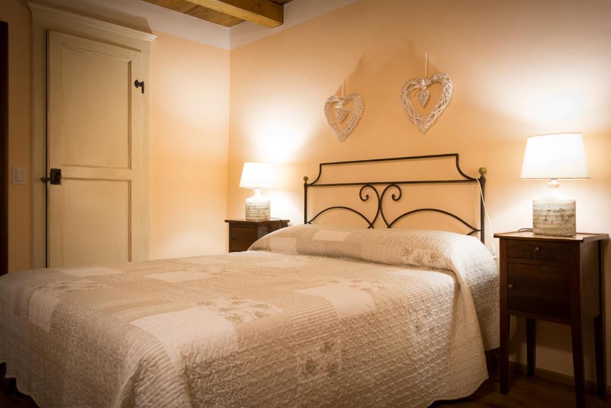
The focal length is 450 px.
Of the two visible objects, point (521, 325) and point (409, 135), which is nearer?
point (521, 325)

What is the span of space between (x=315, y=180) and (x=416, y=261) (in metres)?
1.46

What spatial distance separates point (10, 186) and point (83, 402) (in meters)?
2.37

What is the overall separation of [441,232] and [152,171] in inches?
97.6

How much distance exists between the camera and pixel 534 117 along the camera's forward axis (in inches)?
91.9

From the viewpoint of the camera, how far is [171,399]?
3.41ft

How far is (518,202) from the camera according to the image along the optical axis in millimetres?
2385

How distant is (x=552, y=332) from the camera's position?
89.7 inches

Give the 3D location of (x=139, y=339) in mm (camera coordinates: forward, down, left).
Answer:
(1133, 341, 420)

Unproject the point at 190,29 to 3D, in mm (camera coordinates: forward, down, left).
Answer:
(3943, -1533, 1010)

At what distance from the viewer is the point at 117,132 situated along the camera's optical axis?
353 cm

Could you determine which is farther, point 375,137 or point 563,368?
point 375,137

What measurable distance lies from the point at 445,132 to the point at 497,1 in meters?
0.75

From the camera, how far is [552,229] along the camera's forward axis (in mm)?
2023

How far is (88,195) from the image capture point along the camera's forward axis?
11.1 feet

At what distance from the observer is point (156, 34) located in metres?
3.75

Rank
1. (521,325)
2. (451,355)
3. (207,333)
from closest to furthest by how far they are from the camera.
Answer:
1. (207,333)
2. (451,355)
3. (521,325)

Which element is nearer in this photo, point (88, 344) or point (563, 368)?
point (88, 344)

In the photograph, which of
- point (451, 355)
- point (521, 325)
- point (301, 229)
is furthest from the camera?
point (301, 229)

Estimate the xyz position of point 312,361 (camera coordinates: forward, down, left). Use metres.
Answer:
(1.35, 0.48, -0.02)

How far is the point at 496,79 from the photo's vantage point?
2.48m

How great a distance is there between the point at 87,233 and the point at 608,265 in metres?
3.31

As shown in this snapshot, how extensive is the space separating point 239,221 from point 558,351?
225 centimetres
